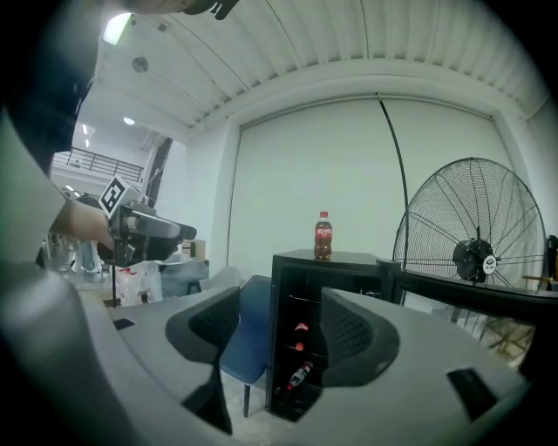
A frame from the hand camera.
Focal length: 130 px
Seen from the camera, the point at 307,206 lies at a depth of 1.091 metres.
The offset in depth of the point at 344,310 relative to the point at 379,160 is -0.785 metres.
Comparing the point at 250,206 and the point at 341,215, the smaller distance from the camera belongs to the point at 341,215.
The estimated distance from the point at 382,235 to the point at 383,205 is 0.227 metres.
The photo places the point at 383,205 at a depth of 0.828 metres.
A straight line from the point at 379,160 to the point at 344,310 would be 1.228 metres long.
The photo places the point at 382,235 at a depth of 0.817 metres.
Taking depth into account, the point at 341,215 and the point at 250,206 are 0.885 metres apart.
